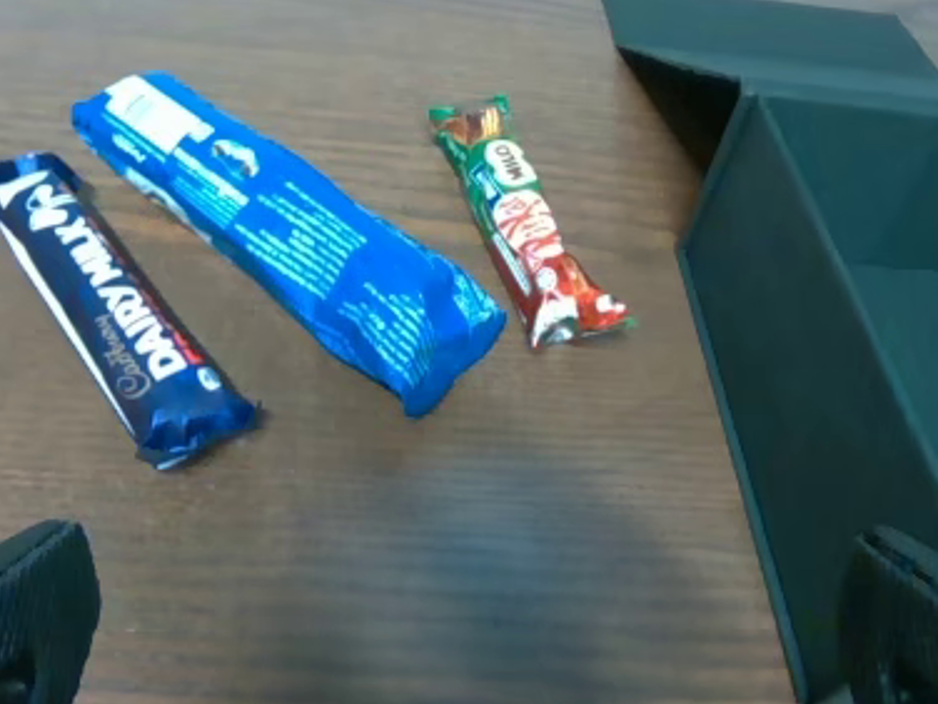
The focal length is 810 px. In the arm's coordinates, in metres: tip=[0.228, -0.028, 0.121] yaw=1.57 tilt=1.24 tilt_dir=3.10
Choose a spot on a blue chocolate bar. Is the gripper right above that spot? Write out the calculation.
Blue chocolate bar: at (390, 305)
Going straight down, the gripper lands: below the image
Error right in the image ≈ -0.010 m
Error up in the image ≈ 0.132 m
Image right, in the arm's axes = (cos(yaw), sin(yaw)) = (cos(1.57), sin(1.57)) = (0.001, 1.000)
Image up, in the arm's axes = (-sin(yaw), cos(yaw)) = (-1.000, 0.001)
Move = error right * image right + error up * image up = -0.010 * (0.001, 1.000) + 0.132 * (-1.000, 0.001) = (-0.132, -0.010) m
New position = tip + move = (0.228, -0.028) + (-0.132, -0.010) = (0.096, -0.038) m
Distance to move = sqrt((-0.132)^2 + (-0.010)^2) = 0.132 m
Lined up (within 0.02 m)? 0.132 >= 0.02, so no
